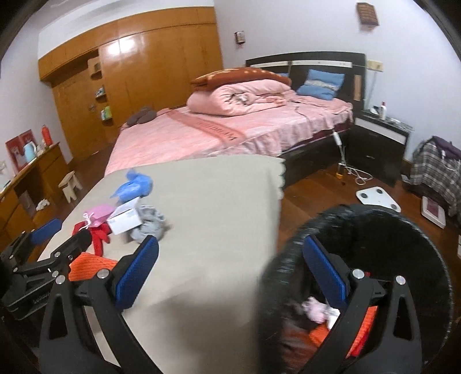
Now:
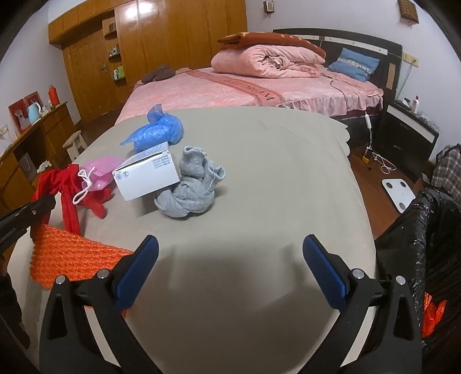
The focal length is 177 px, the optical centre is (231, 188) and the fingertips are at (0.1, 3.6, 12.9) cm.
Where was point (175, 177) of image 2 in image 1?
[138, 222]
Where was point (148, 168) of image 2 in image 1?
[125, 217]
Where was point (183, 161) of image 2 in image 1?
[142, 213]
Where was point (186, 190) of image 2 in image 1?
[146, 228]
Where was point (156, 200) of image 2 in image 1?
[131, 234]
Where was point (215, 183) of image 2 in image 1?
[161, 223]
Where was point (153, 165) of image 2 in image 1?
[127, 216]
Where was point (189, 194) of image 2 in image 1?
[147, 230]
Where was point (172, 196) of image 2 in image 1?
[139, 231]
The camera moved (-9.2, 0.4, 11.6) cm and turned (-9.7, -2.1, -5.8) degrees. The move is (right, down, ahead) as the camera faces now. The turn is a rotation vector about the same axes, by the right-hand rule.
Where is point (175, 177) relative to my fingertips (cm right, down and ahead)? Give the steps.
Match in image 1: (138, 222)
Lens distortion: too large to triangulate
Depth by eye ≈ 14.7 cm
Right of the camera ≈ -4.8 cm
Down from the camera ≈ -1.0 cm
From the fingertips = (right, down, depth) - fingertips = (-4.8, -1.0, 14.7) - (0.1, 3.6, 12.9) = (-4.9, -4.6, 1.8) cm
Between the fingers? no
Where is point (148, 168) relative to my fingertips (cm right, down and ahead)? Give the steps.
Match in image 1: (125, 217)
Lens distortion: too large to triangulate
Depth by eye ≈ 13.5 cm
Right of the camera ≈ -6.9 cm
Down from the camera ≈ -1.7 cm
From the fingertips = (right, down, depth) - fingertips = (-6.9, -1.7, 13.5) - (0.1, 3.6, 12.9) = (-7.0, -5.3, 0.6) cm
Between the fingers? no
